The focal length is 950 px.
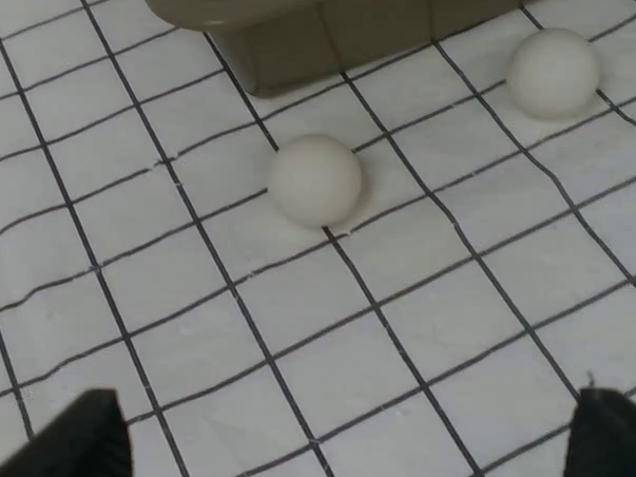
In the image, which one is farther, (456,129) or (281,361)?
(456,129)

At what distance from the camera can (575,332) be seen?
0.378m

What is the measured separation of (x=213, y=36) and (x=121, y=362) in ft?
0.476

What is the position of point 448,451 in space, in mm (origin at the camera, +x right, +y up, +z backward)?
(49, -79, -357)

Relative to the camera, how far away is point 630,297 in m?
0.384

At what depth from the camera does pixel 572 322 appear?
381mm

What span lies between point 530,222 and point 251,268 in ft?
0.397

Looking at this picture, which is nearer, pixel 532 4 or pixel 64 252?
pixel 64 252

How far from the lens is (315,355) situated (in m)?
0.384

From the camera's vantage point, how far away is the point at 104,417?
10.6 cm

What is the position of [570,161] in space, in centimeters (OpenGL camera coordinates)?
(11.2, 3.4, -42.3)

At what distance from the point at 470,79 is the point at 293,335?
0.515ft

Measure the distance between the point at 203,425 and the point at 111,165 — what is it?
14.2 cm

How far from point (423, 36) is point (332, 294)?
5.72 inches

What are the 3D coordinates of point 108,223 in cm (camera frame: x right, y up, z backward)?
(-9.5, 0.7, -43.0)

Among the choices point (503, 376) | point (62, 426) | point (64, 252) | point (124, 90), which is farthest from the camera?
point (124, 90)

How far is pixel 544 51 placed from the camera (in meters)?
0.415

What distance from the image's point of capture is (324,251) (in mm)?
410

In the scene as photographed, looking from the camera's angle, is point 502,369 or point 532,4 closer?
point 502,369

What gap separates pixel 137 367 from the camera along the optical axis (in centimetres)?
38.8

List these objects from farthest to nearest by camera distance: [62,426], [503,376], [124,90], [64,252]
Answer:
[124,90] > [64,252] > [503,376] > [62,426]

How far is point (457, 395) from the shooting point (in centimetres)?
36.8

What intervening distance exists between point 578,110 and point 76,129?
237mm
